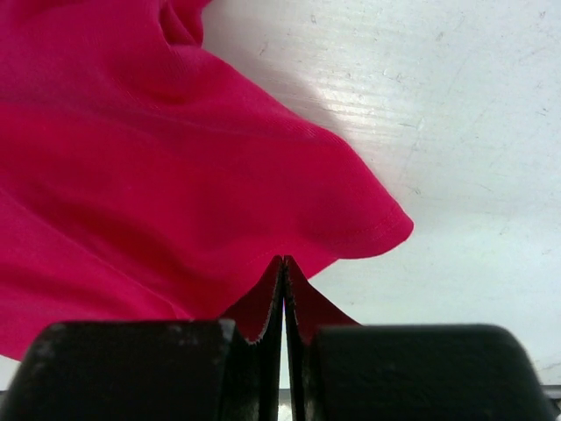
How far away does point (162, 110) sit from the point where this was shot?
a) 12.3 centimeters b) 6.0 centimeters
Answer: a
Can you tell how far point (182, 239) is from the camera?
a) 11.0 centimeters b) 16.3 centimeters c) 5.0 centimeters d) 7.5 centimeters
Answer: b
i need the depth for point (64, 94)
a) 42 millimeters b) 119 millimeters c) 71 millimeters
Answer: b
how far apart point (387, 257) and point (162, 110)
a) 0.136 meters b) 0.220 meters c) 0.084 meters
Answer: a
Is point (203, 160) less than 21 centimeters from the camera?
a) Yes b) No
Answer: a
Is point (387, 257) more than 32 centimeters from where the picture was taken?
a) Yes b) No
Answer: b
